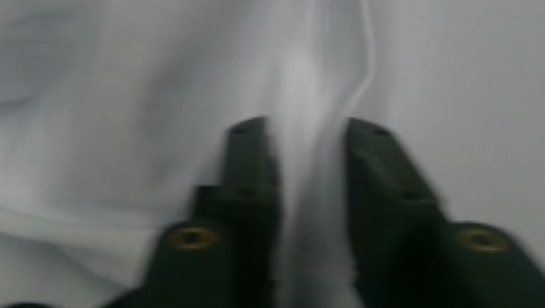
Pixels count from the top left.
From where the picture was taken, the shorts at <63, 26> is about 4.6 inches away.
From the viewpoint of this photo, the spot at pixel <10, 127> is 4.3 inches away.
In this image, the depth of the spot at pixel <490, 99> is roughly 5.0 inches.
The range from the camera to the spot at pixel <5, 270> is 3.7 inches.
Along the camera's viewing axis, the spot at pixel <355, 159> is 3.5 inches out.
The depth of the spot at pixel <77, 175> is 3.9 inches.
Relative to the camera, the spot at pixel <49, 168> sits at a depth of 3.9 inches.
The distance between the lens and the spot at pixel <283, 258> is 3.7 inches.
